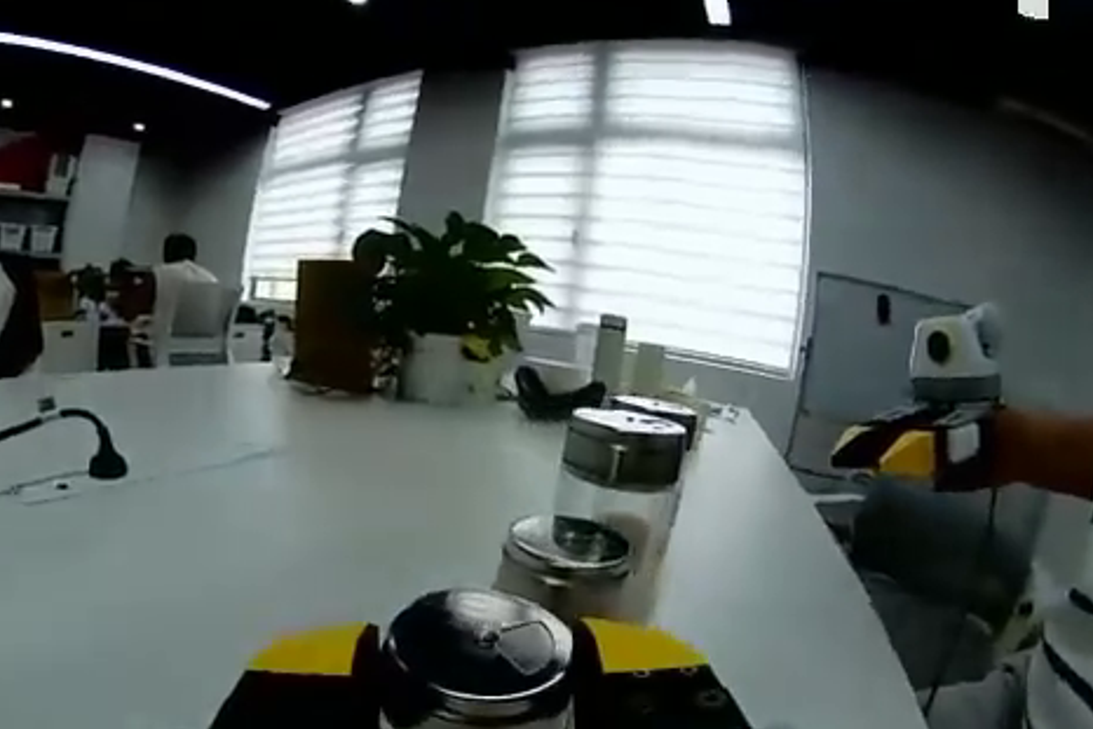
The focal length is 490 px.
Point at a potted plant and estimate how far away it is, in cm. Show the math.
Location: (451, 291)
Endpoints: (371, 316), (548, 297)
Apparent size = √((548 − 371)² + (316 − 297)²) = 178 px
Actual size ≈ 33.5 cm
Distance from the camera = focal length × actual size / apparent size = 490 × 33.5 / 178 = 92.2 cm
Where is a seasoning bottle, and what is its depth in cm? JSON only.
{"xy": [566, 566], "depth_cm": 14.2}
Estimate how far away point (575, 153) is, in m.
2.355
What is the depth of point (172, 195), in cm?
414.2
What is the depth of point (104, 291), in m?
2.219
